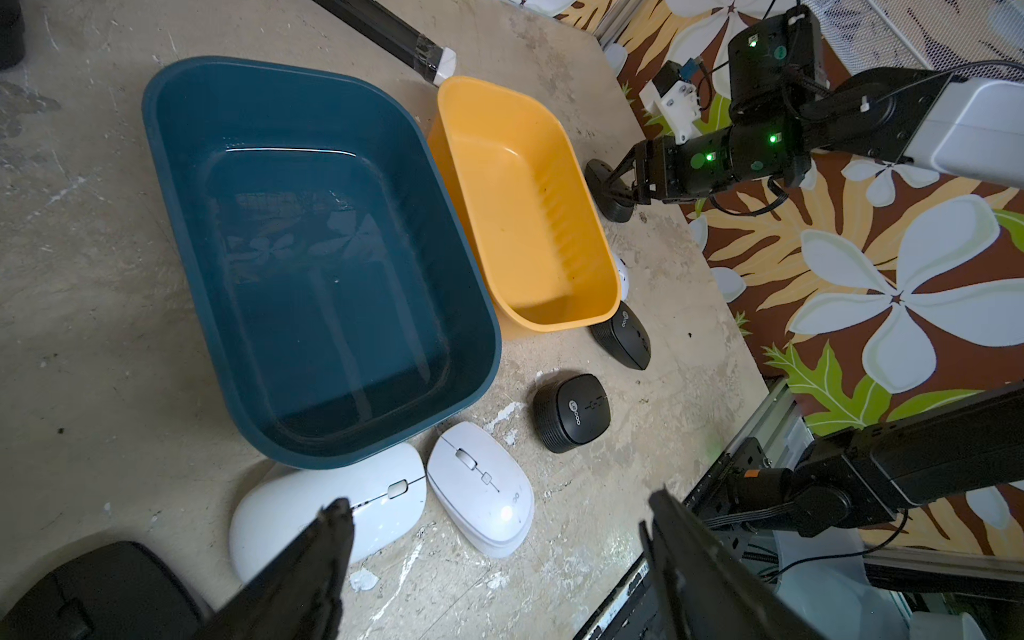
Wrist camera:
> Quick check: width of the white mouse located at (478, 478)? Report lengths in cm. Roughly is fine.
6 cm
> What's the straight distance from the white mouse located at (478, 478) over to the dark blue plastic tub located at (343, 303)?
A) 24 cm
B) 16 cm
B) 16 cm
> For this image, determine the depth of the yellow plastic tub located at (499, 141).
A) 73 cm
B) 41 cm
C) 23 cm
B) 41 cm
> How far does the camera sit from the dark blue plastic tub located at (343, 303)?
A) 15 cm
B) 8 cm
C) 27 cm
C) 27 cm
